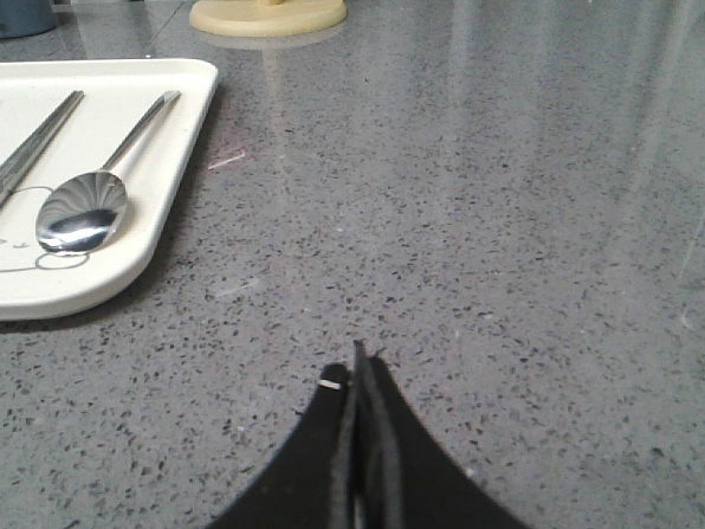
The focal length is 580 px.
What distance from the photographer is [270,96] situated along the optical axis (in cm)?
38.6

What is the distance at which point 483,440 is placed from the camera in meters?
0.167

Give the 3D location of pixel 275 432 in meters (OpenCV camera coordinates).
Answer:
(-0.022, 0.048, 0.170)

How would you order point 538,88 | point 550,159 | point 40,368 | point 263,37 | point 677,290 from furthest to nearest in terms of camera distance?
point 263,37
point 538,88
point 550,159
point 677,290
point 40,368

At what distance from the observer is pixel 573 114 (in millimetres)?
354

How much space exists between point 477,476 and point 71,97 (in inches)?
13.66

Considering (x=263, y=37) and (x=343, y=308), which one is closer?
(x=343, y=308)

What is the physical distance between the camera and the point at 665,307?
21.1 centimetres

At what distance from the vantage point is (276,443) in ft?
0.547

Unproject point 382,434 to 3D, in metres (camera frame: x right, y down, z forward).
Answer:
(0.004, 0.025, 0.086)

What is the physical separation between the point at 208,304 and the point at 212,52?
318 mm

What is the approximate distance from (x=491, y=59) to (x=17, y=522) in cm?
41.3

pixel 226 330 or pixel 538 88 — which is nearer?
pixel 226 330

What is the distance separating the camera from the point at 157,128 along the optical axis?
34.2 cm

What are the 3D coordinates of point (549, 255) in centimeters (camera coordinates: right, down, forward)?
(8.0, -0.4, 23.7)

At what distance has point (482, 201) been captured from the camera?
0.272 metres

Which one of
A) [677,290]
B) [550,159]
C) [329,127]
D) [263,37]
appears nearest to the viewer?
[677,290]

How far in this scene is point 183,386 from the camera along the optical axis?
0.184 m

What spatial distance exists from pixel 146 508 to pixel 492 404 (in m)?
0.100

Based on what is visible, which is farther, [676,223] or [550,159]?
[550,159]

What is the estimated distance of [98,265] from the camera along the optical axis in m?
0.233

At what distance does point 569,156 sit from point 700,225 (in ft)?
0.250
